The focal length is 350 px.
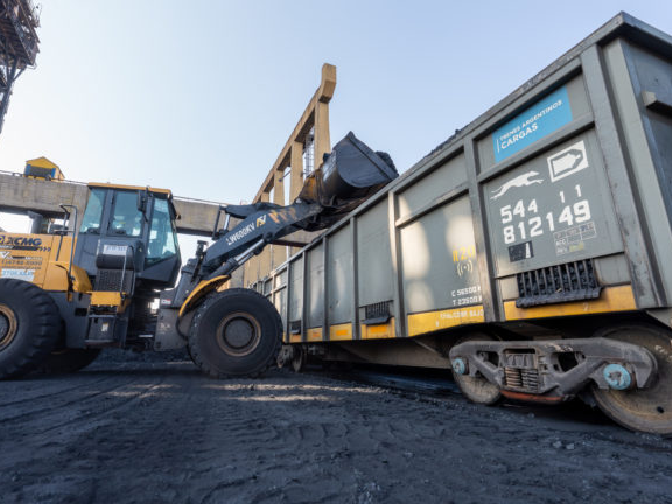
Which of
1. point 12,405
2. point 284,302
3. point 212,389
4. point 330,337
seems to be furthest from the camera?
point 284,302

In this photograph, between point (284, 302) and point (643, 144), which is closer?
point (643, 144)

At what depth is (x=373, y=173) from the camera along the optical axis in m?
4.83

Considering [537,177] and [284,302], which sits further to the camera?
[284,302]

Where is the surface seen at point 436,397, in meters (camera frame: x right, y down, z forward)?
(0.96, 1.40, 3.43)

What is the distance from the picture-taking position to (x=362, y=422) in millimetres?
2106

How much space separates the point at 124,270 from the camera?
441cm

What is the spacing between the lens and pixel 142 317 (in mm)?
5237

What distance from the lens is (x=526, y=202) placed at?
8.49 feet

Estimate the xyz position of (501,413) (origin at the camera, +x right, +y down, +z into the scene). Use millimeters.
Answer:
(1178, 1166, 2595)

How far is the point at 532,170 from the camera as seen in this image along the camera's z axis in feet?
8.51

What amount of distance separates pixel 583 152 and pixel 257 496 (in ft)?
8.54

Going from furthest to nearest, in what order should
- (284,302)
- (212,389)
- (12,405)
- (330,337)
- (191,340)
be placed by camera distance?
(284,302) > (330,337) > (191,340) > (212,389) > (12,405)

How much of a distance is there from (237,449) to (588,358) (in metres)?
2.05

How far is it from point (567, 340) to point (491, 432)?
77 cm

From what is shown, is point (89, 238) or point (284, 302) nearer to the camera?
point (89, 238)

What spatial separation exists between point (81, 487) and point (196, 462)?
1.27 ft

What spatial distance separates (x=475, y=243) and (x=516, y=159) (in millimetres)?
688

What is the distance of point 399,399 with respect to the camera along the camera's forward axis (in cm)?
313

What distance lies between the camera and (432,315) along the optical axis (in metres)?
3.24

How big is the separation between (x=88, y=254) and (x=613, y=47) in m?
5.87

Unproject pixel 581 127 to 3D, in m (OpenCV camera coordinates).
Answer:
(1.54, -0.79, 2.32)

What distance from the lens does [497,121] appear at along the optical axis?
113 inches
